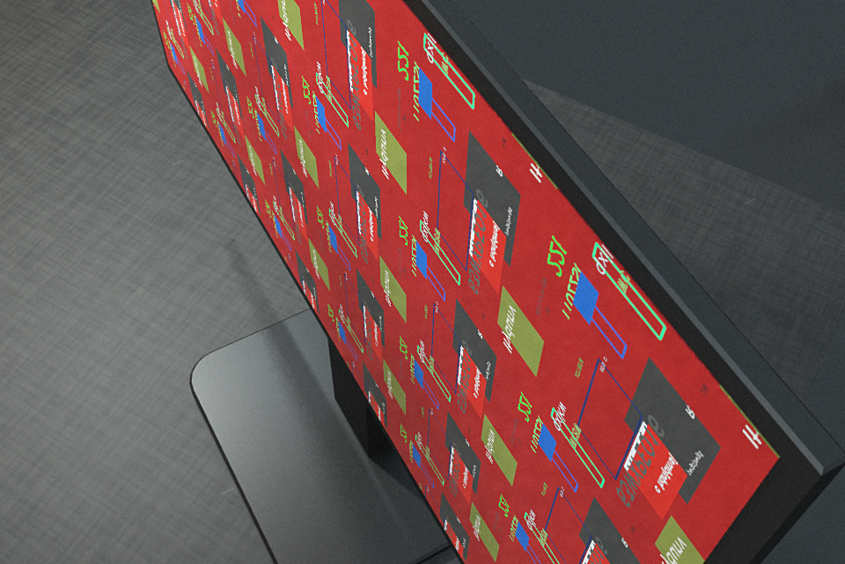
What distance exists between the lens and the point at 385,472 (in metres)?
0.705

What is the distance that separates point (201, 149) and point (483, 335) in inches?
23.54

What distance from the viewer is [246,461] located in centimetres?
70.9

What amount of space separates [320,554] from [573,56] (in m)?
1.504

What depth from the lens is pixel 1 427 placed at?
732mm

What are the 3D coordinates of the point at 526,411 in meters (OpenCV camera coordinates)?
(0.036, 0.045, 0.345)

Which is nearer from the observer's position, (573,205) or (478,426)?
(573,205)

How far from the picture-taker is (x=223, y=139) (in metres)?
0.662

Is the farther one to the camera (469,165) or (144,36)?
(144,36)

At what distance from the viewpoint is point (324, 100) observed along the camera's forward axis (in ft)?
1.354

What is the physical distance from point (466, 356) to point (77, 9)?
2.545 ft

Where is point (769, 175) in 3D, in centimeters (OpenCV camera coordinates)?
(63.2, -19.3, 181.2)

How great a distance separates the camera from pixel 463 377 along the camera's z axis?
0.395m

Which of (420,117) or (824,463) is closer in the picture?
(824,463)

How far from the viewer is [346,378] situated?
2.188 feet

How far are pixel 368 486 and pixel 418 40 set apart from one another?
0.457 meters

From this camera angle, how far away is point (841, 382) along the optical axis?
1.567 m

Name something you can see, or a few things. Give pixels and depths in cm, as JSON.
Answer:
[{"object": "monitor", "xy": [466, 315], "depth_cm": 36.1}]
